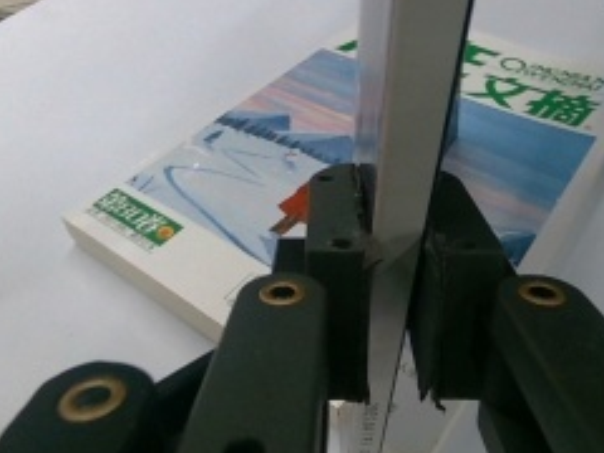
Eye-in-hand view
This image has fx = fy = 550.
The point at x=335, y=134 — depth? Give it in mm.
281 mm
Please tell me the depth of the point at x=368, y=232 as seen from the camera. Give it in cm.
9.0 cm
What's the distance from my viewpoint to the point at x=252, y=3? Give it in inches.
17.1 in
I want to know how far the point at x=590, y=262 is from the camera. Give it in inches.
9.0 in
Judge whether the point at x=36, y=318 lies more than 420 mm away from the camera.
no
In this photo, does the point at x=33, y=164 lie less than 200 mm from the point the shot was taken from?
no
